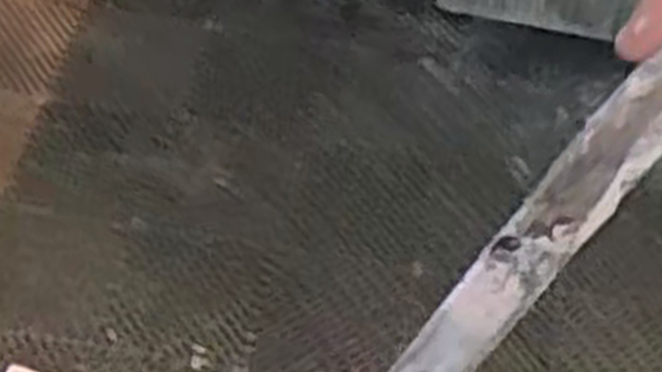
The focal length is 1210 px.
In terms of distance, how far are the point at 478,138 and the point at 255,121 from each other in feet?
1.11

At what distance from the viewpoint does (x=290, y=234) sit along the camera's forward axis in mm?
1743

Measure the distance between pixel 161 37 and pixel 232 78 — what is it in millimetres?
139

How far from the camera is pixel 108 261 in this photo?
66.36 inches

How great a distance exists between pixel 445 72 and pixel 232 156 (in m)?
0.36

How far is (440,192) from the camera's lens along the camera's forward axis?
178.9cm

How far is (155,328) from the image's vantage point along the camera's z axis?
1.63m

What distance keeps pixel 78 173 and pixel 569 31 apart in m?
0.73

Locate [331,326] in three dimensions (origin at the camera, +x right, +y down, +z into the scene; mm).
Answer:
(2, 192, 1648)

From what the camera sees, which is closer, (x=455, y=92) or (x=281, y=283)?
(x=281, y=283)

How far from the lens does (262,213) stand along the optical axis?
5.773 feet

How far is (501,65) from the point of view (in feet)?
6.06

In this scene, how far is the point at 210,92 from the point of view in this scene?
6.076ft

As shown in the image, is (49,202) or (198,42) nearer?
(49,202)

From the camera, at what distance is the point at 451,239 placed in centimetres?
173.7

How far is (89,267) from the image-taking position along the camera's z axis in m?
1.68

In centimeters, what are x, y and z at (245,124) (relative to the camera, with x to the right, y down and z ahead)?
(-12.7, -9.2, 183.4)

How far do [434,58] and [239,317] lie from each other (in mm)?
531

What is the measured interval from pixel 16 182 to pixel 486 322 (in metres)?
1.43

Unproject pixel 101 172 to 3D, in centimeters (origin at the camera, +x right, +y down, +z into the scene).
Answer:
(-32.7, -2.0, 176.5)
